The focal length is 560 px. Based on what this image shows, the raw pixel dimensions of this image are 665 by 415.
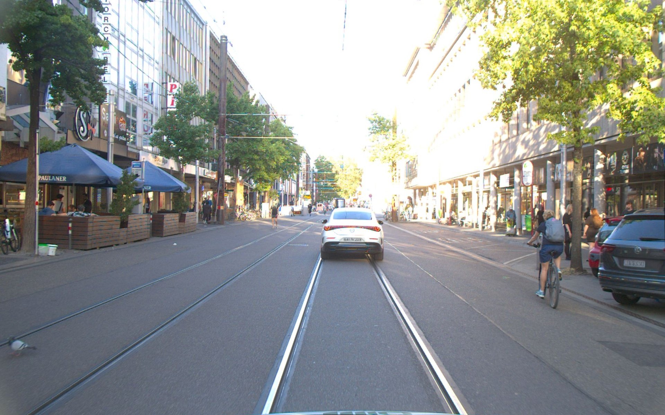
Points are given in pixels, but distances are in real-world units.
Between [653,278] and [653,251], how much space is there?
41cm

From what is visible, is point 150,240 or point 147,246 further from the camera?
point 150,240

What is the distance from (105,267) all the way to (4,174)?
8394mm

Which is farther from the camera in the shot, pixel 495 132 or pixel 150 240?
pixel 495 132

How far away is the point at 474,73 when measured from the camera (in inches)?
656

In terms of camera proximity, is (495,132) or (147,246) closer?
(147,246)

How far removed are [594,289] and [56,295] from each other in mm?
10254

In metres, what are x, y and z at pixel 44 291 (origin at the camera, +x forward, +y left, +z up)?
(9.70, 5.10, -1.44)

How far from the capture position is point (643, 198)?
24.5 metres

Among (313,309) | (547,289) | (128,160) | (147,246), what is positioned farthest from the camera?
(128,160)

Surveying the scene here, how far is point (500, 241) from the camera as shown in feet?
87.4

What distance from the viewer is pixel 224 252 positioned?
18.1 meters

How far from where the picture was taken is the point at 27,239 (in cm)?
1598

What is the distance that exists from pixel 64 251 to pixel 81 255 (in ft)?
3.37

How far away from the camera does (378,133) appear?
201ft

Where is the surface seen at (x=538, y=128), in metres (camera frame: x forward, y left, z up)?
(27.86, -9.99, 3.57)

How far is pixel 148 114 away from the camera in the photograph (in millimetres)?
40460

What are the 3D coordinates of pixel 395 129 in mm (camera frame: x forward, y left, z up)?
(59272, -6106, 7557)

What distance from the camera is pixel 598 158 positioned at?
863 inches

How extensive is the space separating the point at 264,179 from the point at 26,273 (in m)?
48.8

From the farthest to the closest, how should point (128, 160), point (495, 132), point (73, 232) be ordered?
1. point (495, 132)
2. point (128, 160)
3. point (73, 232)

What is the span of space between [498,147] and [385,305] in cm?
2804

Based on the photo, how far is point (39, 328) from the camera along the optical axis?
695cm
